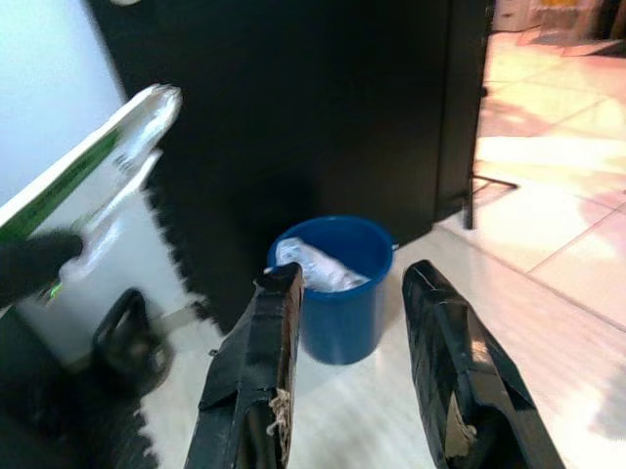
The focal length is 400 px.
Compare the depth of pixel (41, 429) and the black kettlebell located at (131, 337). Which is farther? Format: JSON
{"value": "black kettlebell located at (131, 337)"}
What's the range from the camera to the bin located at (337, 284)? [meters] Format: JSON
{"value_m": 0.864}
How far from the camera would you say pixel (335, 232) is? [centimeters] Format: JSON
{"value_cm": 98.5}
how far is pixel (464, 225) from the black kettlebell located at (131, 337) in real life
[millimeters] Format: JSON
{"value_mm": 1036}
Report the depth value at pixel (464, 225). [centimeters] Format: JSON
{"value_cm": 132.2}
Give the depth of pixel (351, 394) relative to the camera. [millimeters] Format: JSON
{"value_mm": 875}
